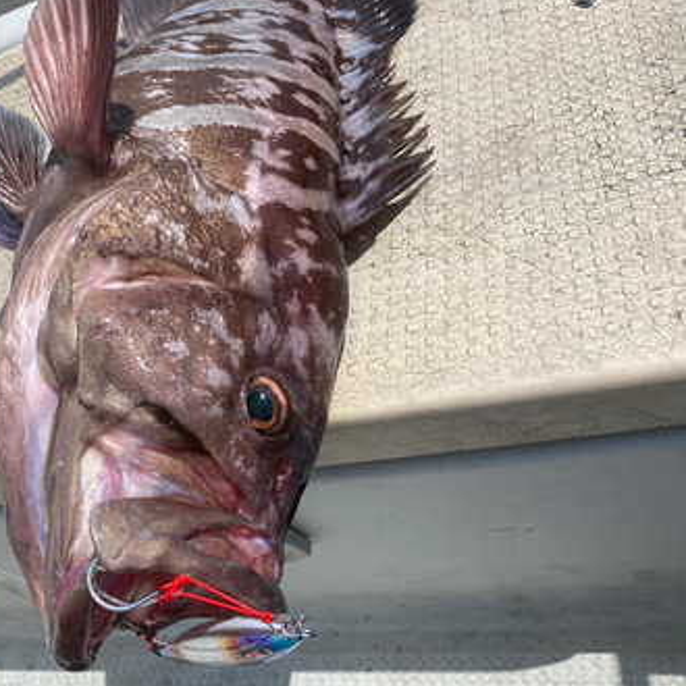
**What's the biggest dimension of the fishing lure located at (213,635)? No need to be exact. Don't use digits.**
four inches

